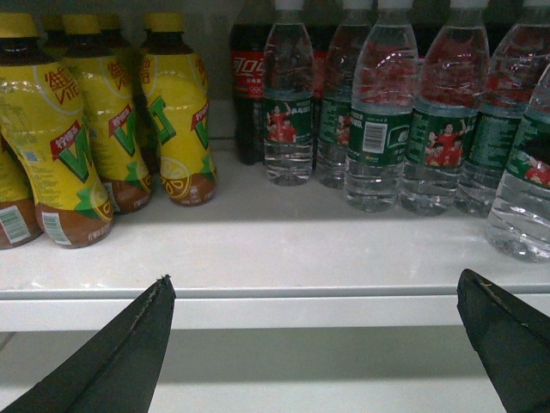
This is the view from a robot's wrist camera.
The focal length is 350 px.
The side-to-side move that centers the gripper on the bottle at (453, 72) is 5.9 inches to the right.
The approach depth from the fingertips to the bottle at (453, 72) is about 10.5 inches.
